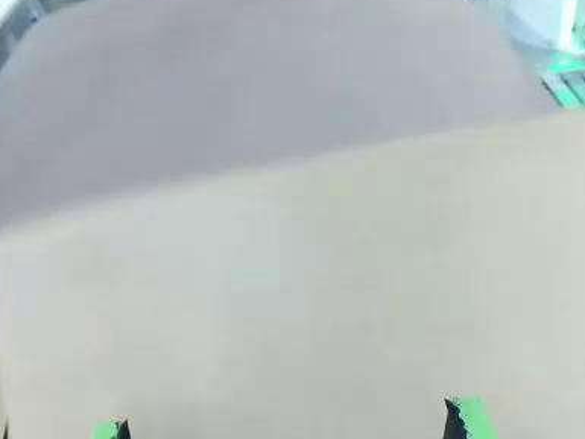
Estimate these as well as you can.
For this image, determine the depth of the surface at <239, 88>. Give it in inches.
19.3
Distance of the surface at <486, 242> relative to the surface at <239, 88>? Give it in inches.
14.1
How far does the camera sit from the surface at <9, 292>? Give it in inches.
7.5
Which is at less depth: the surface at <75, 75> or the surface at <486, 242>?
surface at <486, 242>
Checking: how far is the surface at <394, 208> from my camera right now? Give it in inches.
7.4
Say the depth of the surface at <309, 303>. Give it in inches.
6.6
